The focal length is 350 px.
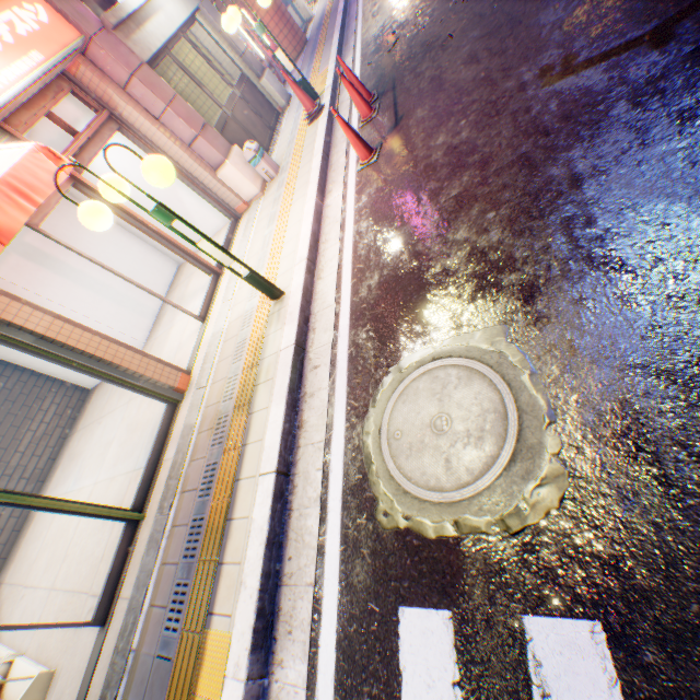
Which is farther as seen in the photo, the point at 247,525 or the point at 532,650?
the point at 247,525

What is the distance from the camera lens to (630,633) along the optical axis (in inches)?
58.7

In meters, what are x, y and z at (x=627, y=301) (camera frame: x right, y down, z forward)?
(1.65, -0.29, 2.08)

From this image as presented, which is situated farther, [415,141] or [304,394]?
[415,141]

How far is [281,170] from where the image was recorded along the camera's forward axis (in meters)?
7.21

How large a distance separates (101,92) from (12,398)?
6850 millimetres

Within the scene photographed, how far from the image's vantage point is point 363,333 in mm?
3518

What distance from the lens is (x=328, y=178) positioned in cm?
588

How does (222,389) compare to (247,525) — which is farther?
(222,389)

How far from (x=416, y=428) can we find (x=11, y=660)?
6.41 metres

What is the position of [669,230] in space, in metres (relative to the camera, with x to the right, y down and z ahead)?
(1.93, -0.72, 2.11)

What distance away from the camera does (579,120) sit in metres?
2.95

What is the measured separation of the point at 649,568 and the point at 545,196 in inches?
101

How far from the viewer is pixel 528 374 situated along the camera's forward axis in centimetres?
226

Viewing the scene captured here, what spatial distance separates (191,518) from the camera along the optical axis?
142 inches

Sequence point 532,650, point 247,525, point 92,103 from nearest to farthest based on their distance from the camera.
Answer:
point 532,650
point 247,525
point 92,103

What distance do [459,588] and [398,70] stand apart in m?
7.47

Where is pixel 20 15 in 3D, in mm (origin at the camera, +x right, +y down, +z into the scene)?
(-4306, -4363, 4570)

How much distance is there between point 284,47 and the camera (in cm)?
1164

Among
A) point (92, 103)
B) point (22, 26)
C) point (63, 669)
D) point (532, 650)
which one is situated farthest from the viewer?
point (92, 103)

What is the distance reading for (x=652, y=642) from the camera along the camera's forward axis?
56.7 inches

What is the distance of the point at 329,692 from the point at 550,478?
1893 mm

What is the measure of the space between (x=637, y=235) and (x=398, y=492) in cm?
229
